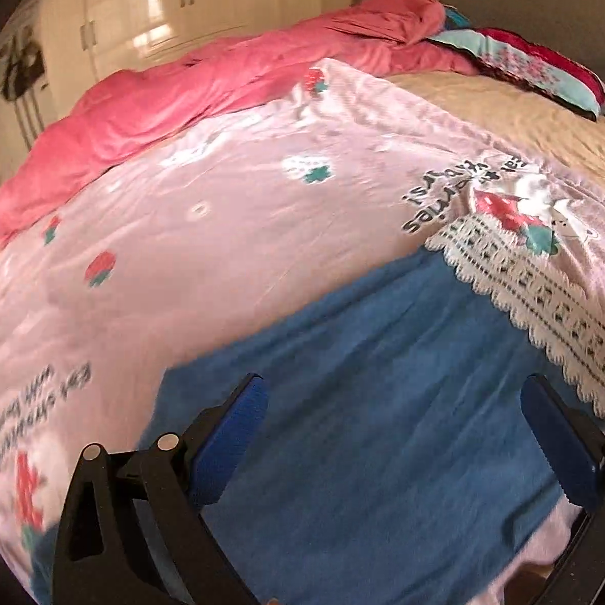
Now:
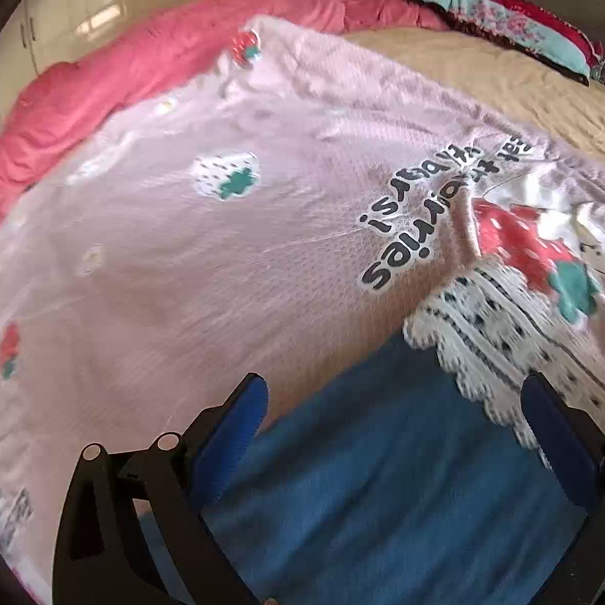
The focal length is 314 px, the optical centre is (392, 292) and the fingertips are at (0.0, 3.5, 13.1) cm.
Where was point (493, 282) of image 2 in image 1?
[479, 221]
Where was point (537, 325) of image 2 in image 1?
[507, 246]
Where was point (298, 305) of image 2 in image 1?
[361, 239]
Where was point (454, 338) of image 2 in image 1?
[454, 248]
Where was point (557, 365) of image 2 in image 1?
[520, 267]
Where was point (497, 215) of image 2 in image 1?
[489, 196]
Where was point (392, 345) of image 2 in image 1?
[418, 250]
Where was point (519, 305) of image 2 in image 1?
[495, 234]
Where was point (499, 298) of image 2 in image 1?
[483, 229]
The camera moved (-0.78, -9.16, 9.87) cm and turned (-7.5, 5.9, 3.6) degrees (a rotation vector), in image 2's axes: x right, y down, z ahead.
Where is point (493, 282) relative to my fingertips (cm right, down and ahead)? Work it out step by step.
Same point in image 1: (479, 221)
Lens distortion: small
Corrected for the turn = (479, 221) rotated by (7.5, -5.9, -3.6) degrees = (442, 174)
Disparity in y = 174 - 282 = -108 px
Pixels from centre = 174 - 292 = -118 px
Depth = (focal length × move down - pixels from centre × move ahead) / disparity = (314 × (-9.16) - (-118) × 9.87) / (-108) = (-2876.24 - (-1164.66)) / (-108) = -1711.58 / (-108) = 15.8 cm
Right of the camera ≈ 5.3 cm
Down from the camera ≈ -0.5 cm
Offset = (right, down, depth) - fingertips = (5.3, -0.5, 15.8) - (0.0, 3.5, 13.1) = (5.3, -4.0, 2.7) cm
Would the fingertips close on that exact spot? no
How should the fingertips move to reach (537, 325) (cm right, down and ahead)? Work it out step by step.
Same point in image 1: (507, 246)
Lens distortion: significant, but it mostly cancels in the depth
Corrected for the turn = (507, 246) rotated by (7.5, -5.9, -3.6) degrees = (470, 199)
Disparity in y = 199 - 325 = -126 px
Pixels from centre = 199 - 292 = -93 px
Depth = (focal length × move down - pixels from centre × move ahead) / disparity = (314 × (-9.16) - (-93) × 9.87) / (-126) = (-2876.24 - (-917.91)) / (-126) = -1958.33 / (-126) = 15.5 cm
Right of the camera ≈ 7.8 cm
Down from the camera ≈ 1.8 cm
Offset = (right, down, depth) - fingertips = (7.8, 1.8, 15.5) - (0.0, 3.5, 13.1) = (7.8, -1.7, 2.4) cm
Would the fingertips close on that exact spot? no
